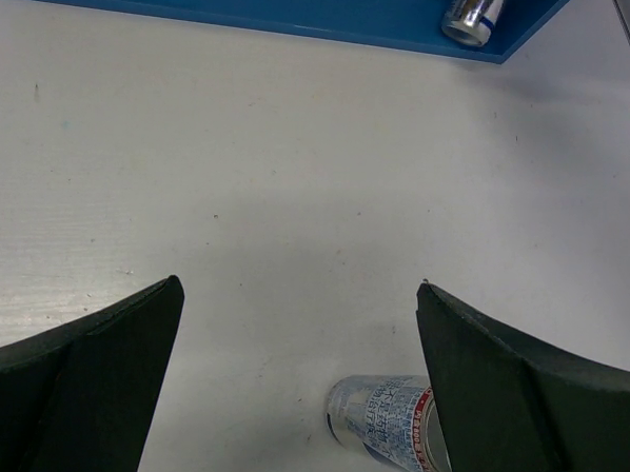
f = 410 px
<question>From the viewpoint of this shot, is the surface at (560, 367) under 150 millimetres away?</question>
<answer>yep</answer>
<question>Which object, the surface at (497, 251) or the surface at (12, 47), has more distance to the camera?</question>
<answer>the surface at (497, 251)</answer>
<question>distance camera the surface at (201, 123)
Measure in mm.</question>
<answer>approximately 343 millimetres</answer>
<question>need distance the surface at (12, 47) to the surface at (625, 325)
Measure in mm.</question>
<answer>approximately 616 millimetres</answer>
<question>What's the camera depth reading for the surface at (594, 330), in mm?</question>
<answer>approximately 412 millimetres</answer>
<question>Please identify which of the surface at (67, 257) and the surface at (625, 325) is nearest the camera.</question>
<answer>the surface at (67, 257)</answer>
